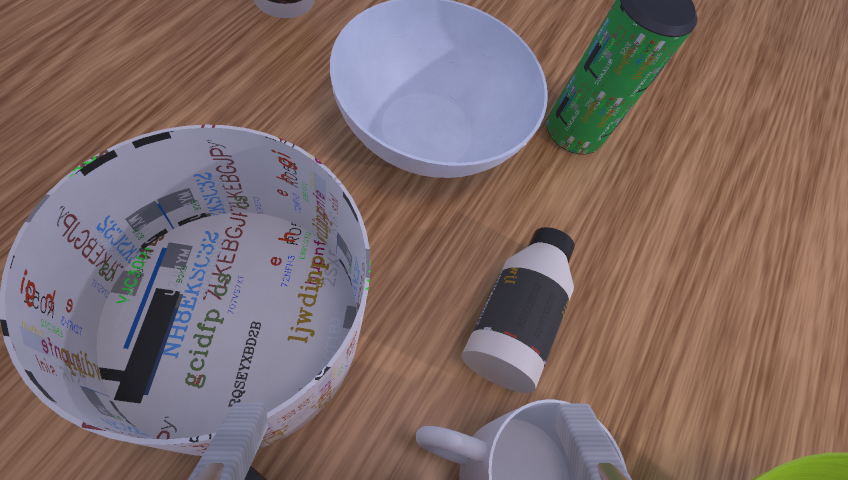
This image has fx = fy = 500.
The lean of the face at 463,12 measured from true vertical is 8 deg.
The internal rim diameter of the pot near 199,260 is 15.5 centimetres.
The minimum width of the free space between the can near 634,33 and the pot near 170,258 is 21.0 centimetres.
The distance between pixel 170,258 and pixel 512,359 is 22.5 centimetres.
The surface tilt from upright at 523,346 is 82 deg.
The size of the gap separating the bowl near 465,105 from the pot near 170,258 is 5.3 centimetres.
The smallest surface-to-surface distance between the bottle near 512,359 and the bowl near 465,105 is 5.3 centimetres.
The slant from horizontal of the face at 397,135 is 0 deg.
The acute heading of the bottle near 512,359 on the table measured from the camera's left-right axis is 63 deg.
